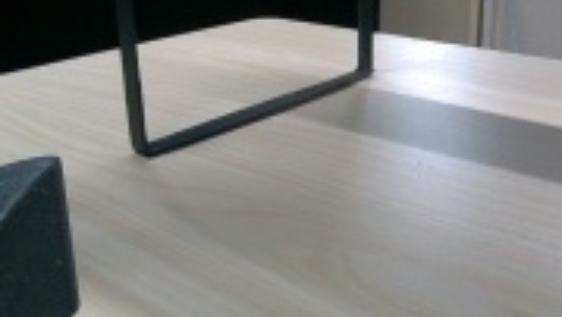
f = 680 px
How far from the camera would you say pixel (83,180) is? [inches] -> About 14.2 in.
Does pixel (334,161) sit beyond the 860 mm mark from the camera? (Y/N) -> N
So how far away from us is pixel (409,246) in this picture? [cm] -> It's roughly 28.2 cm from the lens.
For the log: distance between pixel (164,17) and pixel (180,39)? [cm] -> ~92.1 cm
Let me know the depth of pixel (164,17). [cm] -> The depth is 153.7 cm.
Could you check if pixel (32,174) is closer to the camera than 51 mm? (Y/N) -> N
